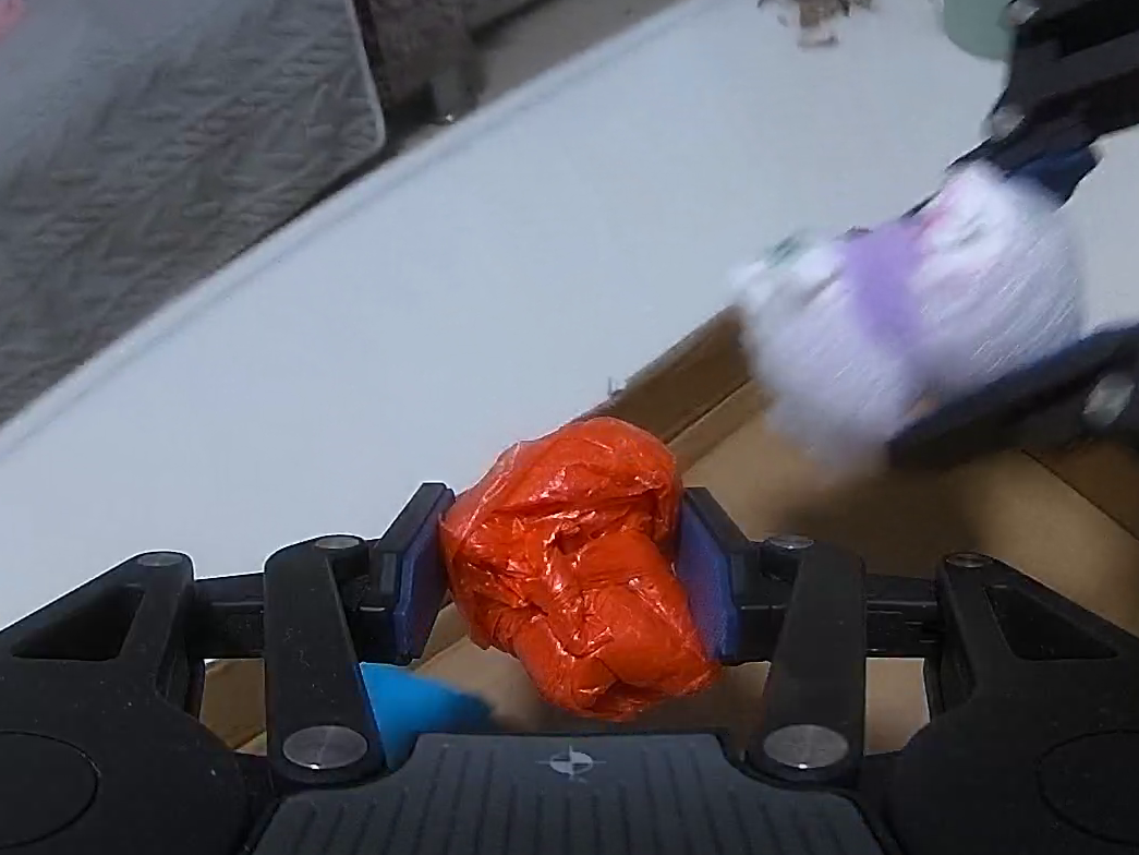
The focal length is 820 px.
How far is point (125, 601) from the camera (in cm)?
8.5
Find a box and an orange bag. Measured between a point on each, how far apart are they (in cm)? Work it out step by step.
Box: at (1029, 517), depth: about 21.6 cm
Orange bag: at (557, 546), depth: about 13.2 cm
Offset across the image: about 14.2 cm
Depth offset = 21.6 - 13.2 = 8.4 cm
Distance = sqrt(offset across the image^2 + depth offset^2) = sqrt(14.2^2 + 8.4^2) = 16.5 cm
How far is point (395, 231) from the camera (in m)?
0.360
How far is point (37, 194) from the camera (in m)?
0.809
